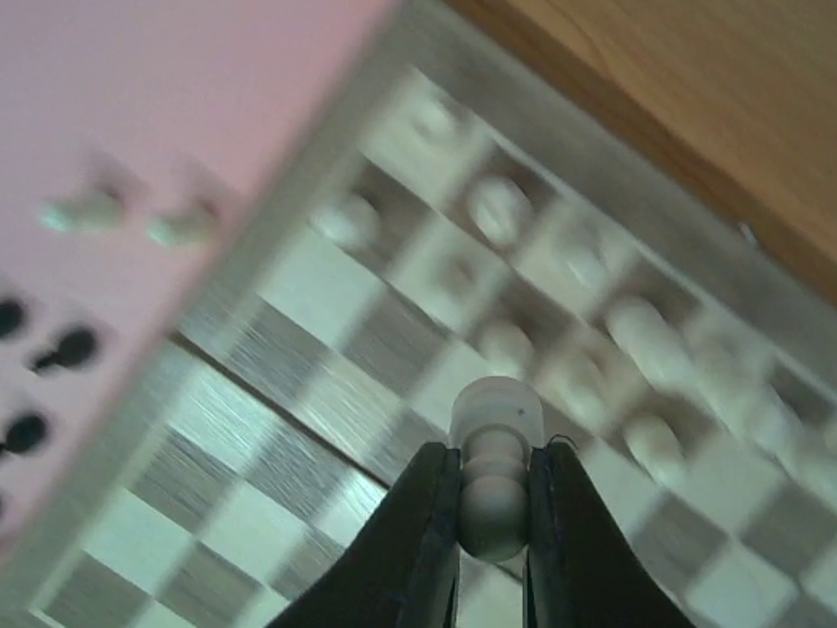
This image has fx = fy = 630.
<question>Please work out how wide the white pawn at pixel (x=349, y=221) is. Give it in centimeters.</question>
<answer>1.9 centimeters</answer>
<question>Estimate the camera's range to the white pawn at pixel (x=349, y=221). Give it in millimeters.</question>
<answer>211 millimeters</answer>
